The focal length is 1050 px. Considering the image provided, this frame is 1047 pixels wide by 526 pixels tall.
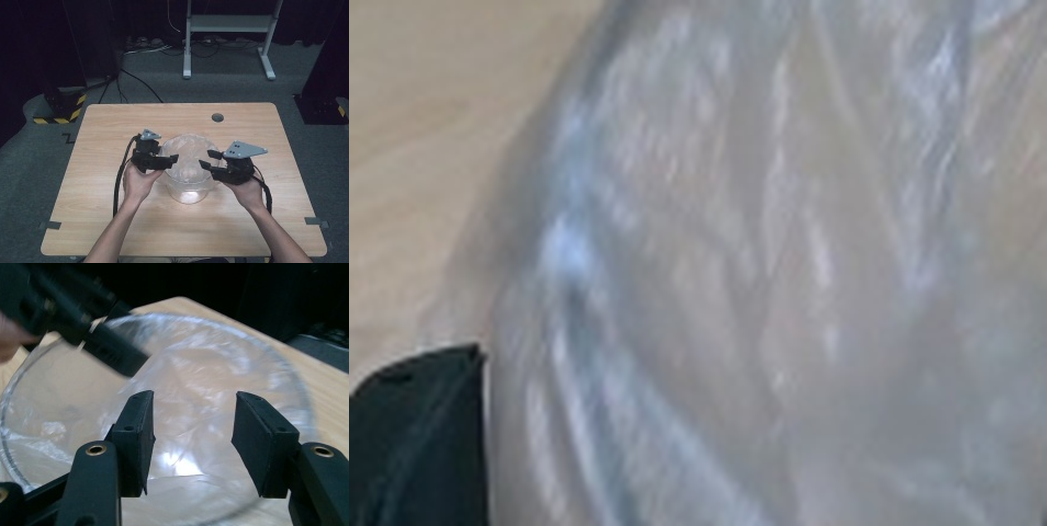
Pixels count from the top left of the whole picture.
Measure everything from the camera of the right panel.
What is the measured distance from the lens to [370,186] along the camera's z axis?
11.28 inches

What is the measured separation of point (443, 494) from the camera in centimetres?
8.7

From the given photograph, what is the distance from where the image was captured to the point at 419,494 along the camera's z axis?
81 mm

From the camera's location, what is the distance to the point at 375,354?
10.05 inches

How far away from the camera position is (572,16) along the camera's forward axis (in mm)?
345

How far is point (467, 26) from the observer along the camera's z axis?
33.2 centimetres

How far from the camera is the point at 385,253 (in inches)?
10.80

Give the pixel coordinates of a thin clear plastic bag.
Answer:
(991, 151)

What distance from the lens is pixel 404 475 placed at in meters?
0.08
